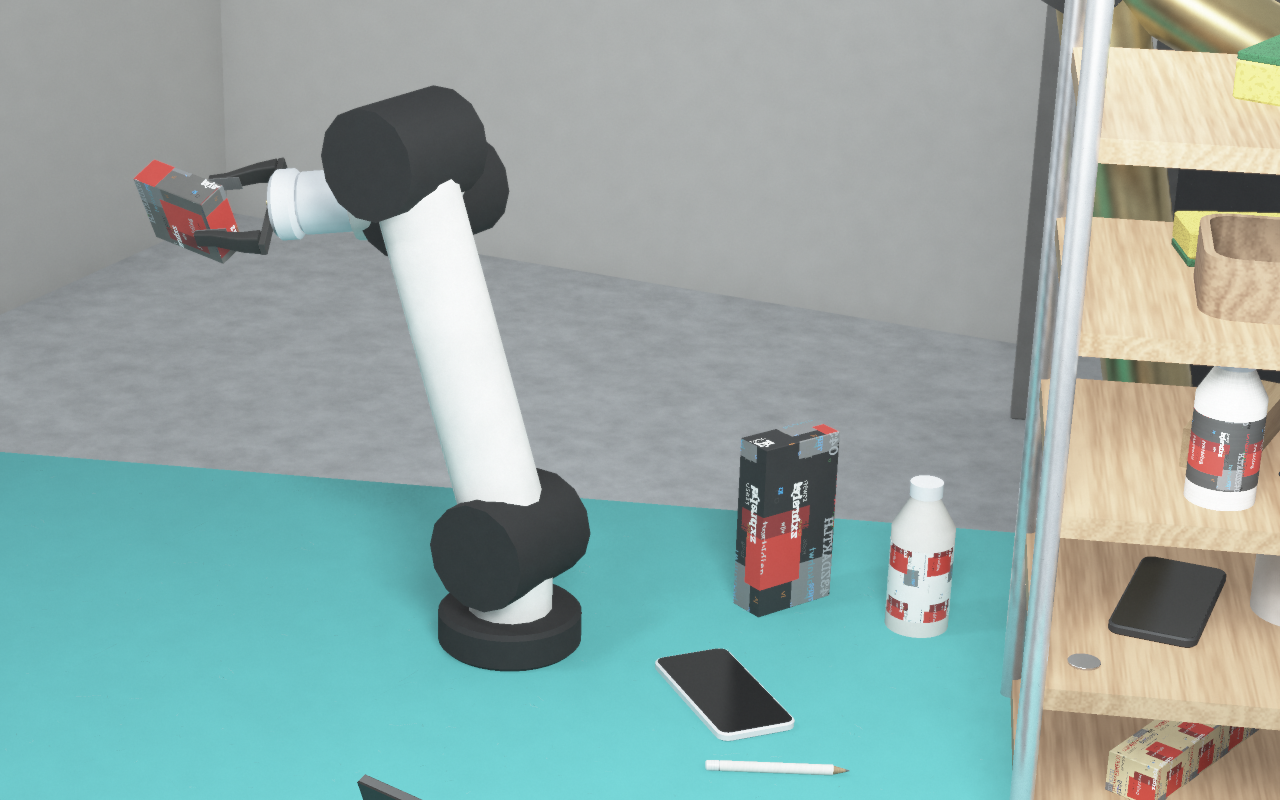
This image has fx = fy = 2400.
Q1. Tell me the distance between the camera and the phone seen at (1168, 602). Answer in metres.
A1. 1.90 m.

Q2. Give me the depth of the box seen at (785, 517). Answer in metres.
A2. 2.20 m.

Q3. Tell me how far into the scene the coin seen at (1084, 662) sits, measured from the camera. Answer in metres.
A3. 1.81 m.

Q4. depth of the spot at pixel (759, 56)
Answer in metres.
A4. 4.91 m.

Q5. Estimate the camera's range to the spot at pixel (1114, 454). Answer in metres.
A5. 1.83 m.

